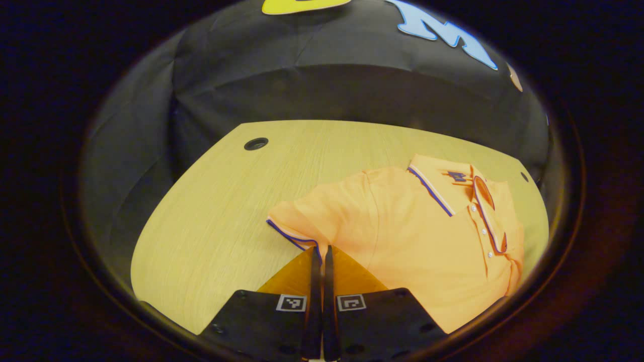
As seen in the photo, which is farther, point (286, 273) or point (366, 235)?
point (366, 235)

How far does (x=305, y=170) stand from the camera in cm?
24.8

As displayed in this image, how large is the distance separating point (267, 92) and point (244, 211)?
0.40 meters

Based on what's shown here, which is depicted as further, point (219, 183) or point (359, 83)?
point (359, 83)

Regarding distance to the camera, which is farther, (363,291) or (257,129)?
(257,129)

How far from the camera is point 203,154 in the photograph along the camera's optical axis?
585mm

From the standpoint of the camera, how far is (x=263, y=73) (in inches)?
13.36

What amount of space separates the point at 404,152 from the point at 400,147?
1.8 cm

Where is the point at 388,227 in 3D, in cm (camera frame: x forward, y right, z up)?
(16.3, 7.4, -5.5)

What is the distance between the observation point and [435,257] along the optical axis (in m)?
0.13

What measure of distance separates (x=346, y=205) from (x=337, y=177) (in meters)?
0.07

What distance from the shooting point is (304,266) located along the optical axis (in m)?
0.11

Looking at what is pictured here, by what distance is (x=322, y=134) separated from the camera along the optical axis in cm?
33.8

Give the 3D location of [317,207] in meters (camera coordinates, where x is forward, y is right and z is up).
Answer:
(0.180, -0.005, -0.031)

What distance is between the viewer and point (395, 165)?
0.25 meters

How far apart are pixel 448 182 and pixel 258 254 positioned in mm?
293

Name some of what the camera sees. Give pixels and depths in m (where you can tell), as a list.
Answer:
- pale wooden table (211,210): 0.194 m
- button placket (485,236)

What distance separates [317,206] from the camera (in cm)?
18.1
